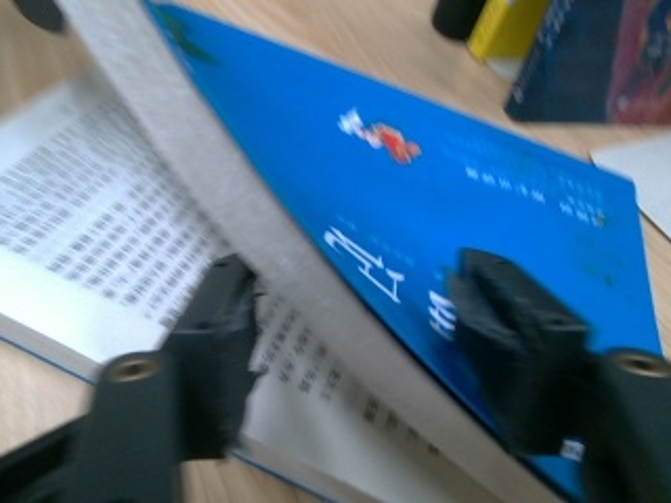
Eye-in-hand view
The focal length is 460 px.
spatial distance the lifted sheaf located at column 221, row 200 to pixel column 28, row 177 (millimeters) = 117
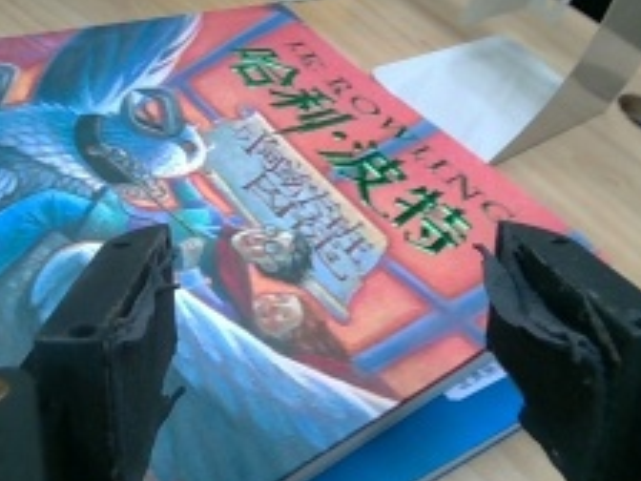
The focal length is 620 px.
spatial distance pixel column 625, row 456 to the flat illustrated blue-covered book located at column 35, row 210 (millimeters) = 138
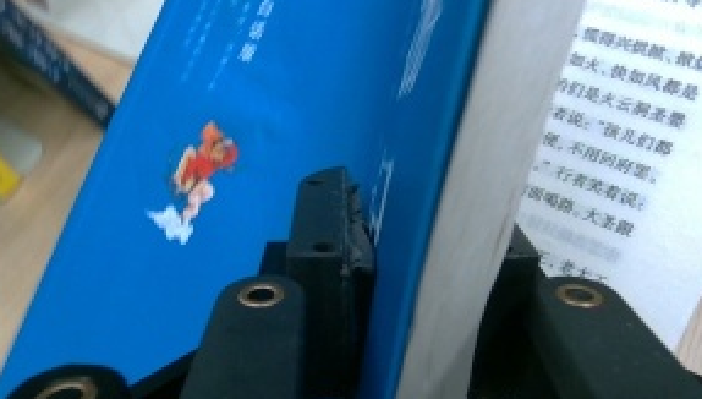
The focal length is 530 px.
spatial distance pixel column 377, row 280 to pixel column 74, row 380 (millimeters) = 45
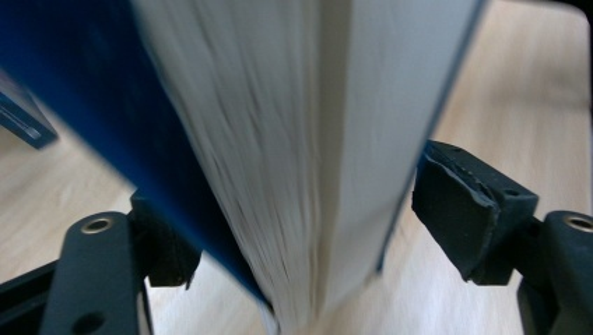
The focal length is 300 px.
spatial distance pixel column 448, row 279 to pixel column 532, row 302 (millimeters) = 93
